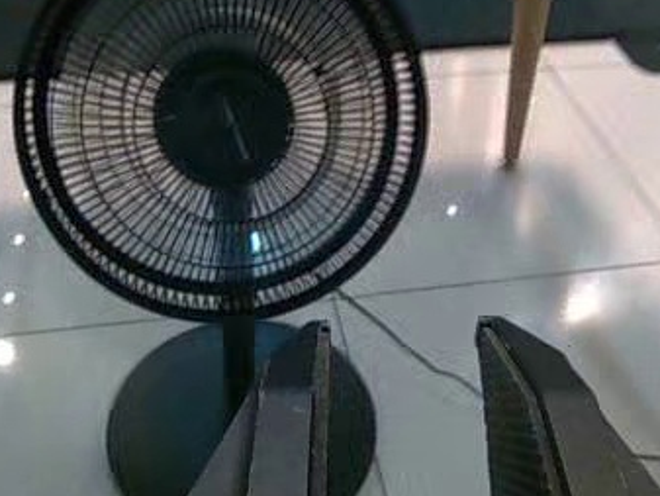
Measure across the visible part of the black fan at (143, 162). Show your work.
True size ≈ 27.8 cm
Opposite edges: (19, 71), (322, 294)
Size in the image = √((322 - 19)² + (294 - 71)²) = 376 px
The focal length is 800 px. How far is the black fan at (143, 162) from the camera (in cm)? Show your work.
Distance = focal length · true size / size in the image = 800 · 27.8 / 376 = 59.1 cm
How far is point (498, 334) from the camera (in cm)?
10.3
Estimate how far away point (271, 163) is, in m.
0.614
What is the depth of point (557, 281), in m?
1.133
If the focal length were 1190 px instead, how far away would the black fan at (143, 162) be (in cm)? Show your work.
Distance = focal length · true size / size in the image = 1190 · 27.8 / 376 = 88.0 cm
